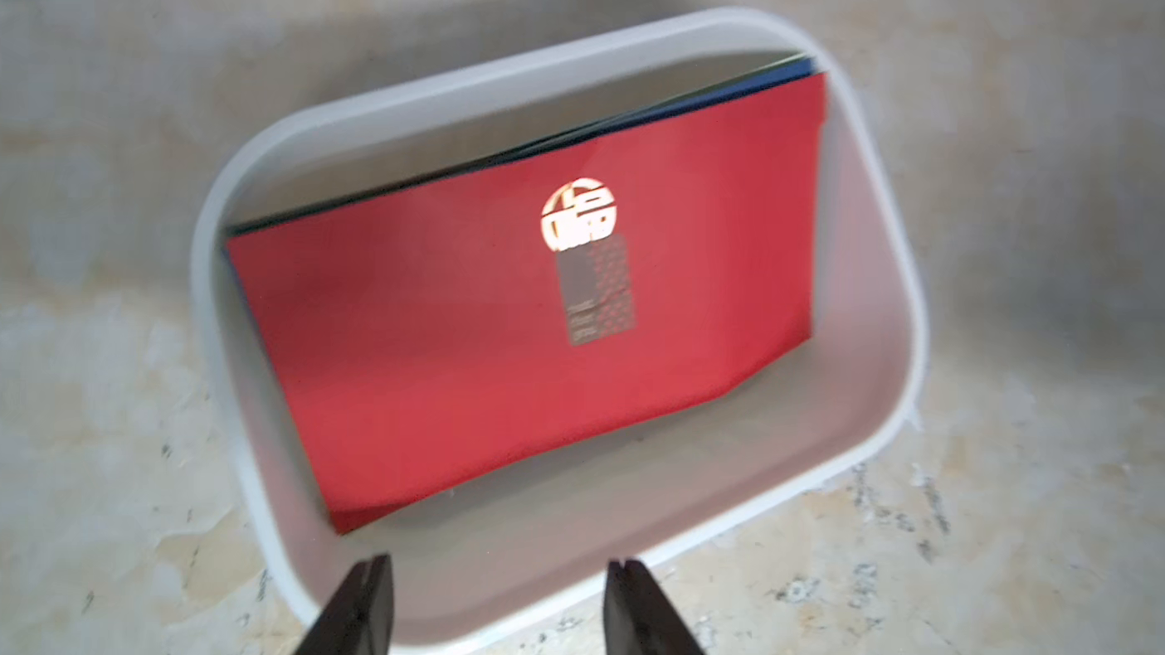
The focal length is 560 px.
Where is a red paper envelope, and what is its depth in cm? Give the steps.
Location: (491, 313)
Endpoints: (282, 386), (815, 192)
Size in the image = √((815 − 282)² + (386 − 192)²) = 567 px
Physical size ≈ 20.7 cm
Depth = focal length × physical size ÷ size in the image = 560 × 20.7 ÷ 567 = 20.4 cm
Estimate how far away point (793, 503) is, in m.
0.27
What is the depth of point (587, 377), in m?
0.21
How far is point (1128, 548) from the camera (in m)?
0.30
